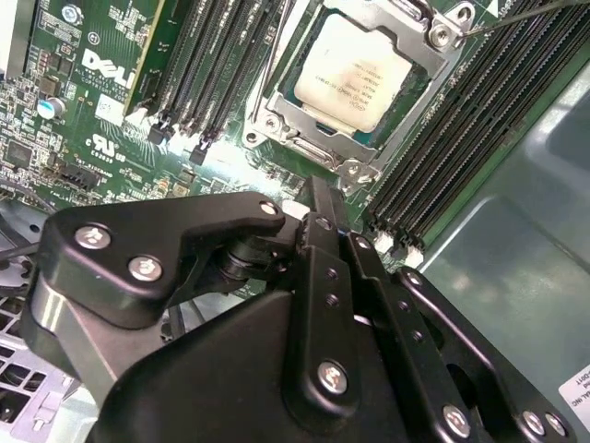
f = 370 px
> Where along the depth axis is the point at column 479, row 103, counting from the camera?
17.5 cm
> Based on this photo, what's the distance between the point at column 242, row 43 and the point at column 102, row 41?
6.4 cm
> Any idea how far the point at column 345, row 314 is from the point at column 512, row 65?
15.3 cm
